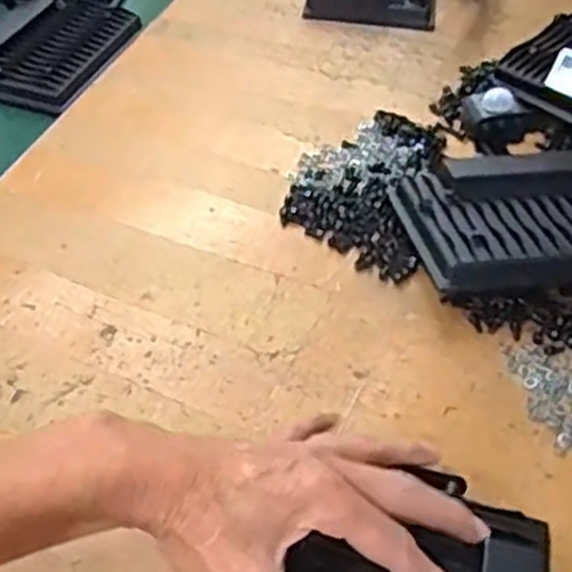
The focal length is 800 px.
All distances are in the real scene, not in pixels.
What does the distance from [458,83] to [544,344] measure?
1.054ft

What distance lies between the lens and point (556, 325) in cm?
55.6

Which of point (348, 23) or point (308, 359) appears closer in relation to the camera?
point (308, 359)

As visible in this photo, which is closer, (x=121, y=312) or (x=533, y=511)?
(x=533, y=511)

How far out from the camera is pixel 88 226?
588mm

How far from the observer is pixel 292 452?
365 millimetres

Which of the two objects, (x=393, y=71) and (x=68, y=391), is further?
(x=393, y=71)

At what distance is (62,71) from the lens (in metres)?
0.768

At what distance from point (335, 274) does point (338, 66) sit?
0.290 m

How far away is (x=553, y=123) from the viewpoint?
0.732 metres

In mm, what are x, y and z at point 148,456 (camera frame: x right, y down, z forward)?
(-59, 73, 334)

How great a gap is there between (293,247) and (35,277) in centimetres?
18.8

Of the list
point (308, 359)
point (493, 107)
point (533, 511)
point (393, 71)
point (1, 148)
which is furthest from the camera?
point (393, 71)

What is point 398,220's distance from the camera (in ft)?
2.015

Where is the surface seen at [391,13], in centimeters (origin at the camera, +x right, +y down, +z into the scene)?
(10.4, -27.5, 85.1)

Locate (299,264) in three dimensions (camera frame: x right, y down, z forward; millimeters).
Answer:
(8, -15, 584)

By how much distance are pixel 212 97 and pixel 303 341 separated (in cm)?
29.0

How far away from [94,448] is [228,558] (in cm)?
7.3

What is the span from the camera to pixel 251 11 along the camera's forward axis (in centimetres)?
85.1

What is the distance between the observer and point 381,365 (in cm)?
52.1

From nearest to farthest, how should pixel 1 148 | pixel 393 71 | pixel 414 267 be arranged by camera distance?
pixel 414 267 → pixel 1 148 → pixel 393 71

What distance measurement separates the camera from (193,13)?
83.1cm

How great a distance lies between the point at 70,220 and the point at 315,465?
31.7 cm
